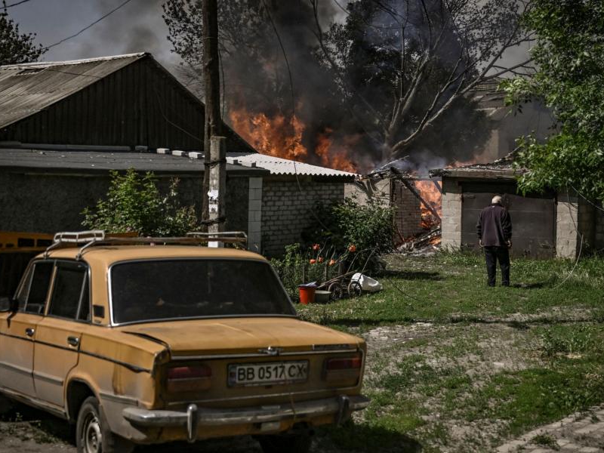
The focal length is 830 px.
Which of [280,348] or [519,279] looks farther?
[519,279]

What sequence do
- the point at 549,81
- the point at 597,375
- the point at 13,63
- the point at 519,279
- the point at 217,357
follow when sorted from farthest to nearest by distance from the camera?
the point at 13,63 → the point at 519,279 → the point at 549,81 → the point at 597,375 → the point at 217,357

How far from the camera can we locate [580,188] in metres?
11.9

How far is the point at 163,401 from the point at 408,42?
37583mm

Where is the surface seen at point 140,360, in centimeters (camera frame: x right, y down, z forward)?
(-99, 82, 513)

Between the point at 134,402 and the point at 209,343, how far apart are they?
0.58m

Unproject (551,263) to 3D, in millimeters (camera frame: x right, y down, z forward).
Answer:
(6443, 946, 21323)

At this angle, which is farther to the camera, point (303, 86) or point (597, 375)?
point (303, 86)

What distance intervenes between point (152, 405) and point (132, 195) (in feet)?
28.6

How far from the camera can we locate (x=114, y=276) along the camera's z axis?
236 inches

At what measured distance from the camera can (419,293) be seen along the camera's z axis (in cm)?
1589

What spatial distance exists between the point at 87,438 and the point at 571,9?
9.82 metres

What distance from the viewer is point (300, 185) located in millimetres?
20286

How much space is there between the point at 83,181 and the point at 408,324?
22.3 feet

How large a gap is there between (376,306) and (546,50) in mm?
4978

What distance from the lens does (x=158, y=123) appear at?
21865mm

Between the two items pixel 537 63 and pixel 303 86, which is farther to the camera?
pixel 303 86

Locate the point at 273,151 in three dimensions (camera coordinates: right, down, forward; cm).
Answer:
(-137, -363, 4019)

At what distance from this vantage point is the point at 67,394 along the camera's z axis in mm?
5923

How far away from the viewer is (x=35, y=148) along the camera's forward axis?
742 inches

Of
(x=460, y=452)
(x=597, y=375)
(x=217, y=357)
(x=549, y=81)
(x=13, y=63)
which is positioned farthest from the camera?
(x=13, y=63)

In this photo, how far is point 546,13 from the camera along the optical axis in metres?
12.4

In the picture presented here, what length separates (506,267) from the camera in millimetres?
16667
